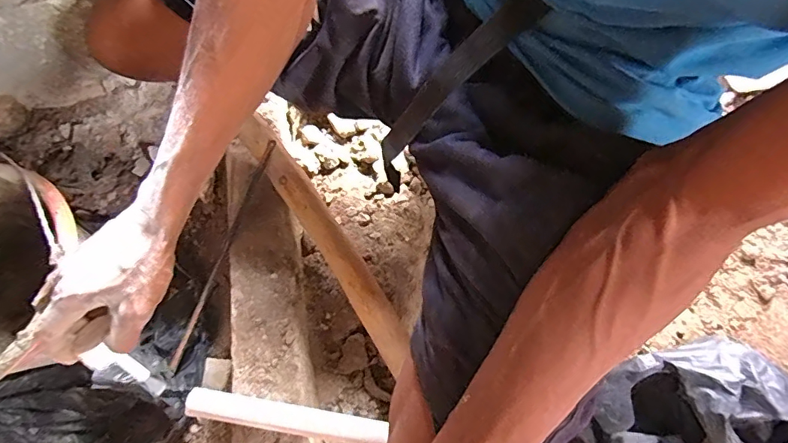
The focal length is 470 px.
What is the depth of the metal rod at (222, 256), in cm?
56.1
